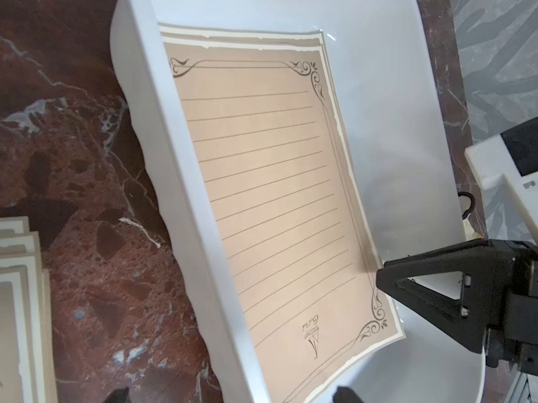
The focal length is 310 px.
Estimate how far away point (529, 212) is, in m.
0.197
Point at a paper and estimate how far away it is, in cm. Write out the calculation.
Location: (253, 81)
Edges: (239, 32), (340, 372)
Span in pixels = √((340 − 239)² + (372 − 32)²) = 355 px
Physical span ≈ 26.2 cm
Distance from the camera = focal length × physical span / span in pixels = 310 × 26.2 / 355 = 22.9 cm
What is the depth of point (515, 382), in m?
0.566
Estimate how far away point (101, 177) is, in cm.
16.0
